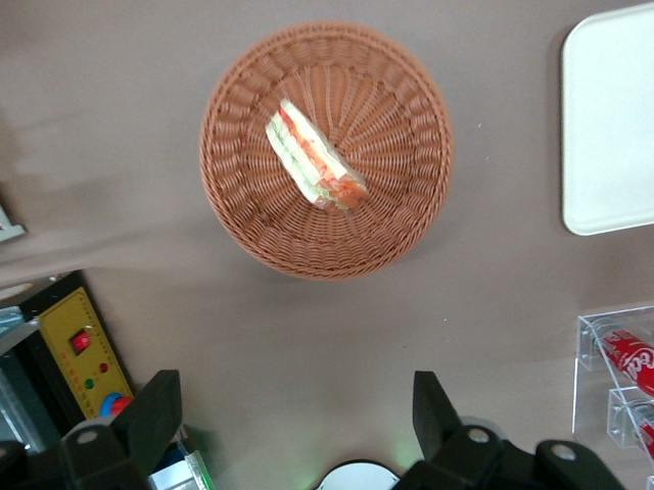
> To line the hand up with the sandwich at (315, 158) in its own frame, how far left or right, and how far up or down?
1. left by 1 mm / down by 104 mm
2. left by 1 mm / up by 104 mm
2.
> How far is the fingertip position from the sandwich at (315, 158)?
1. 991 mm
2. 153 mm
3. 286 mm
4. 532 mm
3.
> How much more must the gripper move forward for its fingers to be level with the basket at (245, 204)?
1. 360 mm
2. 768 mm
1.
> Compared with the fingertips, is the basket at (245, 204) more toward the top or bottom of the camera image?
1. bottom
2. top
2.
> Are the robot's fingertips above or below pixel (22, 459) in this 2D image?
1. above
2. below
1.
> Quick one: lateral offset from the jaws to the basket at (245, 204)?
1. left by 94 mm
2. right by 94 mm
1.
